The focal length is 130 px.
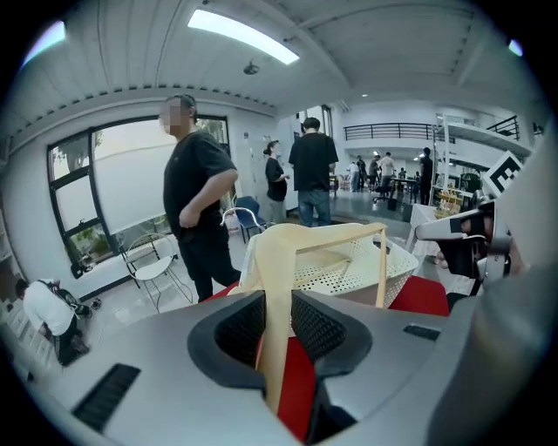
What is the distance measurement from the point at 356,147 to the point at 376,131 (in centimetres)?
128.3

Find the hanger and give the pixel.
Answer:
[280,280]

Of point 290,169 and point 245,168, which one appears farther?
point 290,169

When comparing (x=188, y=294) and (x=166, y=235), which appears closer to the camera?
(x=188, y=294)

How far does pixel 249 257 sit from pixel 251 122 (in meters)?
3.37

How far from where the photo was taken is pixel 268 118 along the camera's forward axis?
2.83 meters

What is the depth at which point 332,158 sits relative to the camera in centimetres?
130.3

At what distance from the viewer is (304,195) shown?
1.56 meters

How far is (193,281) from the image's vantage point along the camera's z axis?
4.864ft

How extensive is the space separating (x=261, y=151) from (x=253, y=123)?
0.97 m

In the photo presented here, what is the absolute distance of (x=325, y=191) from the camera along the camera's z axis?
1452 mm

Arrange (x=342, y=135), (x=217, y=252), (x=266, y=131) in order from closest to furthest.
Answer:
(x=217, y=252), (x=266, y=131), (x=342, y=135)

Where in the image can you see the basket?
(349, 270)

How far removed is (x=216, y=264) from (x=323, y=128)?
684.4 cm

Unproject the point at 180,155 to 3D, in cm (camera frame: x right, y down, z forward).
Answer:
(-46.3, -33.3, 50.2)

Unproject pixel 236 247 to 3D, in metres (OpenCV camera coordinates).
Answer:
(-0.719, 0.400, 2.217)

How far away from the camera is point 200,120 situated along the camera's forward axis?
2003 mm

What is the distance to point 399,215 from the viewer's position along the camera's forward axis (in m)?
2.50

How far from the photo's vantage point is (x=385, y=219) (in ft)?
7.99
